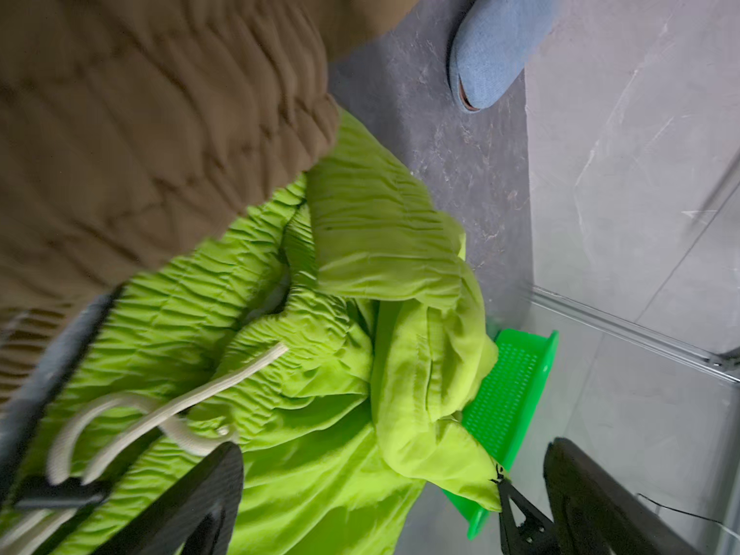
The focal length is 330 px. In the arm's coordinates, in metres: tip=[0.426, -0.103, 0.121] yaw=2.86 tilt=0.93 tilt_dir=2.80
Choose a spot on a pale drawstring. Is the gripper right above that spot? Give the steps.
Pale drawstring: pixel (42, 522)
Spot straight below the gripper: (210, 325)
Gap right in the picture ≈ -0.069 m
Gap up in the picture ≈ -0.026 m
Picture right, in the arm's axes = (cos(yaw), sin(yaw)) = (cos(2.86), sin(2.86)) = (-0.961, 0.278)
Picture up, in the arm's axes = (-sin(yaw), cos(yaw)) = (-0.278, -0.961)
Move = gap right × picture right + gap up × picture up = -0.069 × (-0.961, 0.278) + (-0.026) × (-0.278, -0.961) = (0.074, 0.006) m
Goal = tip + move = (0.426, -0.103) + (0.074, 0.006) = (0.500, -0.097) m
Distance to move = √(0.074² + 0.006²) = 0.074 m
Lined up (within 0.02 m)? 0.074 ≥ 0.02, so no
